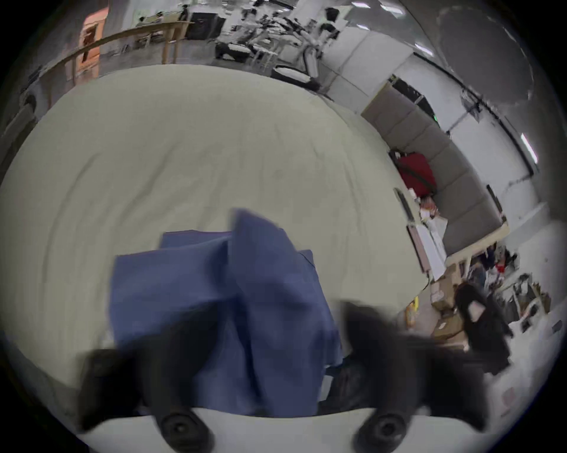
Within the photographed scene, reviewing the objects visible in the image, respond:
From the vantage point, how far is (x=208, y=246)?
0.527ft

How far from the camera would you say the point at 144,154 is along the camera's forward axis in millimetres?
202

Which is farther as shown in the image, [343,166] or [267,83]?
[267,83]

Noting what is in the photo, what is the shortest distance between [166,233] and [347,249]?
0.915 feet

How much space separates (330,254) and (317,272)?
42 millimetres

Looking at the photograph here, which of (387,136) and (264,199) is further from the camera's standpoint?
(387,136)

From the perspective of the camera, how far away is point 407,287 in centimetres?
31.6

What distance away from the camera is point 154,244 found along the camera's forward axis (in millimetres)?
160

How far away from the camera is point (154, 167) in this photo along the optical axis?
200 millimetres

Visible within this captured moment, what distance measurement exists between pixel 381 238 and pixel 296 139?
1.037ft

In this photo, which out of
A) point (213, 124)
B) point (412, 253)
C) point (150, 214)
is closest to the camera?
point (150, 214)

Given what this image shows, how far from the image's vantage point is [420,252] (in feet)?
1.333

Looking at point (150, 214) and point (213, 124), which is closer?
point (150, 214)

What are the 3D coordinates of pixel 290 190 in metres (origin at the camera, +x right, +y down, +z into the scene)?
(0.012, -0.064, 0.290)

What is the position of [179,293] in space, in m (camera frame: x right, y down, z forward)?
(-0.088, 0.056, 0.118)

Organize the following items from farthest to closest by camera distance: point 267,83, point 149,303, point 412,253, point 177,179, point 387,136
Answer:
point 387,136 → point 267,83 → point 412,253 → point 177,179 → point 149,303

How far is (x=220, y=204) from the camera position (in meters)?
0.222

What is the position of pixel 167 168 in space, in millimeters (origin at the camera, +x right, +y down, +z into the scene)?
(-180, -91, 210)

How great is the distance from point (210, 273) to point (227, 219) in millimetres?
93

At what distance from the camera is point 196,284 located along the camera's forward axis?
0.418 ft

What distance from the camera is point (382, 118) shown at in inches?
32.19

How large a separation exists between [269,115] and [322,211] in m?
0.323

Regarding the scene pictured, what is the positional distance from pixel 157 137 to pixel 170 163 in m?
0.086
